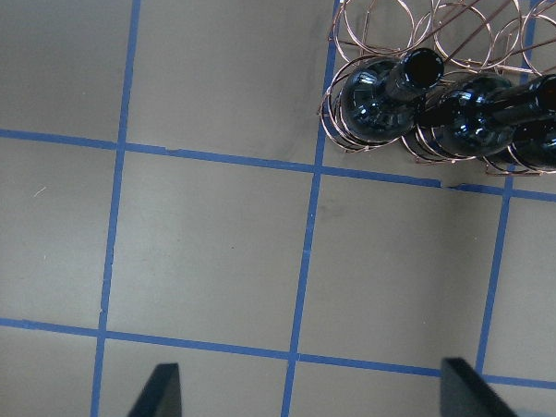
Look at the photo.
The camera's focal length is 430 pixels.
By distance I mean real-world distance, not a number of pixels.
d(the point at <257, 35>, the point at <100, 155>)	242 mm
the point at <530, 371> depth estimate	542 mm
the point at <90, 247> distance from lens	535 mm
